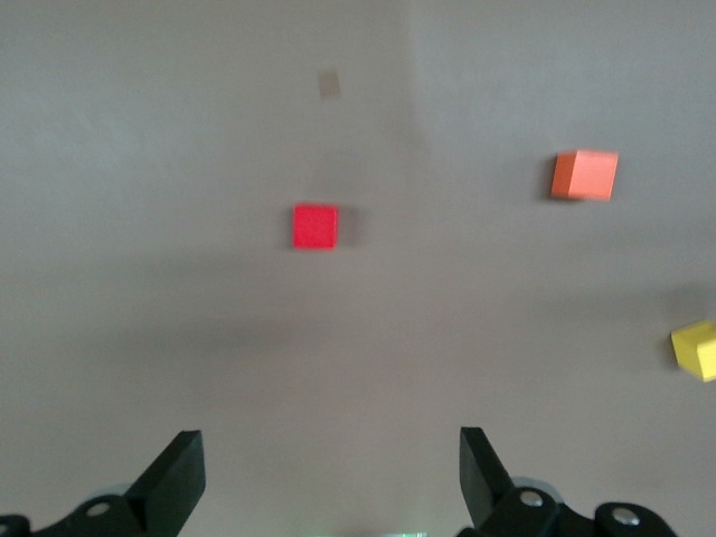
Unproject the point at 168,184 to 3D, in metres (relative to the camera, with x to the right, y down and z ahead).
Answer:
(-0.237, -0.110, 0.528)

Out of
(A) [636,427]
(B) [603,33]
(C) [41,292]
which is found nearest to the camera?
(B) [603,33]

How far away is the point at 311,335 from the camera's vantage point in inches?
22.42

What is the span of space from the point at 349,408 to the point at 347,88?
410 mm

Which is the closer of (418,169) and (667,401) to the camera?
(418,169)

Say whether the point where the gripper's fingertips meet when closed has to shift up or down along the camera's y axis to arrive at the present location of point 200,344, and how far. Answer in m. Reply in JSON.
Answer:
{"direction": "down", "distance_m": 0.031}

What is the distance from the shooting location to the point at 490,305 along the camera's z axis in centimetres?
56.0

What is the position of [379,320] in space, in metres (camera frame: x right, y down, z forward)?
(0.024, 0.061, 0.565)

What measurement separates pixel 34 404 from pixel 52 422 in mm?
34

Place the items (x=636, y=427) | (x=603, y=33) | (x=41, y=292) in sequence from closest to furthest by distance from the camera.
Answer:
(x=603, y=33), (x=41, y=292), (x=636, y=427)

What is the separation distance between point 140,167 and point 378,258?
1.024 ft

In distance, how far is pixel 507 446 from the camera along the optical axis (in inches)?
23.76

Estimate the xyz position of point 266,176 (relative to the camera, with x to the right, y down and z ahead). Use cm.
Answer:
(-11.5, -11.8, 52.7)

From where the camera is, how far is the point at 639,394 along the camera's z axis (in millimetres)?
586

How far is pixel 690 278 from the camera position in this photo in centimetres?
55.2

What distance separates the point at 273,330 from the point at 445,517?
374 mm

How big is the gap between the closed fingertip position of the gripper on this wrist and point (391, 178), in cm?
40.7

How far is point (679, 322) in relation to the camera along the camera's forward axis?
565 millimetres

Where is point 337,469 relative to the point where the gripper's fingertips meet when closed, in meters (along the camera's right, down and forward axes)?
(-0.024, 0.215, 0.448)

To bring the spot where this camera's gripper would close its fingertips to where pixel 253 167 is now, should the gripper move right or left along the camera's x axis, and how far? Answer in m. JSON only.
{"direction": "left", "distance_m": 0.121}

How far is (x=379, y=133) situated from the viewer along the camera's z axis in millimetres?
516

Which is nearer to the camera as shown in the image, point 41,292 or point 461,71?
point 461,71

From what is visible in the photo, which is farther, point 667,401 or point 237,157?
point 667,401

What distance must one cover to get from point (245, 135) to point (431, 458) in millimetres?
494

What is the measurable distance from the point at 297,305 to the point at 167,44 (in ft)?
1.126

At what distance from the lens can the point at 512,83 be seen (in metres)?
0.503

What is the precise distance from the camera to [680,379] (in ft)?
1.909
